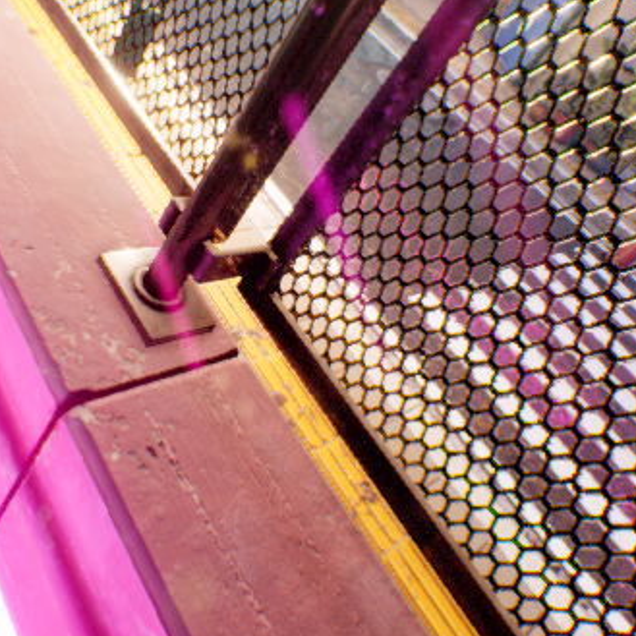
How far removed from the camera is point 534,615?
3056mm

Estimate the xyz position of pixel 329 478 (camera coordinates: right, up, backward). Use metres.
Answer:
(0.03, -0.69, -2.84)

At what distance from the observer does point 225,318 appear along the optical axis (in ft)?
10.2

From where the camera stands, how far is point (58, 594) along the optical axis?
1280mm

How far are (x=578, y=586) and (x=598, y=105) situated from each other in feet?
28.2

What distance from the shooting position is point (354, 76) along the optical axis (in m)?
7.61

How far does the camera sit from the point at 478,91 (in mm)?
9664

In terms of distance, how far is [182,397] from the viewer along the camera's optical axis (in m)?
1.33

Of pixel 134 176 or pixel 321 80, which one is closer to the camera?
pixel 321 80

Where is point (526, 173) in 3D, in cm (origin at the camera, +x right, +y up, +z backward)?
(280, 203, -876)

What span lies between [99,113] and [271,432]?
2967 mm

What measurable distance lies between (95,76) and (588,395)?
15.4ft

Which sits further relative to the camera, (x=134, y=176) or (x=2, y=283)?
(x=134, y=176)

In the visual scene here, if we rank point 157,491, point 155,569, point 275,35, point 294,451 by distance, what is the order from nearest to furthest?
point 155,569, point 157,491, point 294,451, point 275,35

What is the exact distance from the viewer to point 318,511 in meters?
1.35

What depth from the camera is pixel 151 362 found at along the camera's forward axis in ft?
4.37

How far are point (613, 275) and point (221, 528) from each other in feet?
2.65

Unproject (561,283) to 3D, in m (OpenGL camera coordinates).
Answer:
(2.42, 0.40, -6.66)

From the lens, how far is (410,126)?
7.45 meters

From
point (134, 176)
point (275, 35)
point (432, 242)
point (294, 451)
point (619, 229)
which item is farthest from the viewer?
point (619, 229)

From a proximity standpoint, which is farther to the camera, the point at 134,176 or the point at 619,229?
the point at 619,229

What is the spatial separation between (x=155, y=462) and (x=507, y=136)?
29.7ft

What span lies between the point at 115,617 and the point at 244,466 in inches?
14.1
